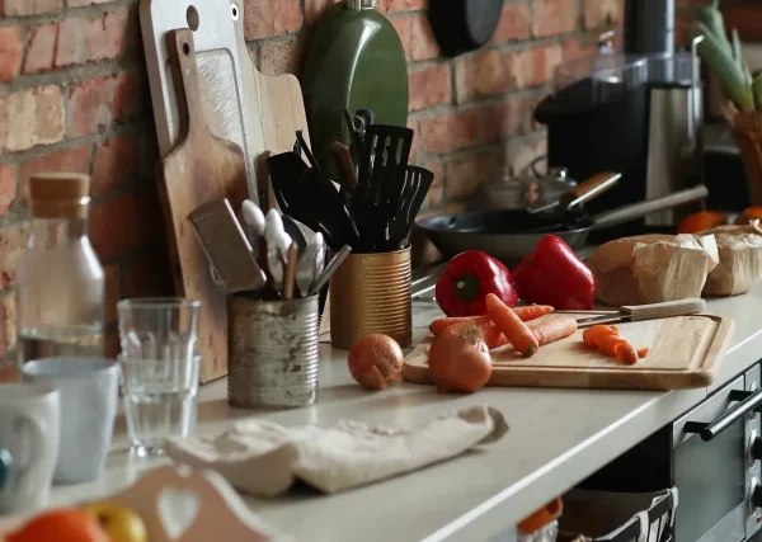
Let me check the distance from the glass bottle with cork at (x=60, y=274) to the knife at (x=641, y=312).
0.78 m
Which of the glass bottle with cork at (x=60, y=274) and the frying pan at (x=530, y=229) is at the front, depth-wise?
the glass bottle with cork
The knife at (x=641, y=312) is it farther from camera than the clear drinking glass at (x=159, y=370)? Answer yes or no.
yes
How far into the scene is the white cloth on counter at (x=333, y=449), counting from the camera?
1.95 m
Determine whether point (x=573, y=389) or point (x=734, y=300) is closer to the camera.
point (x=573, y=389)
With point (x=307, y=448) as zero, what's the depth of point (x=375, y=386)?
0.34 m
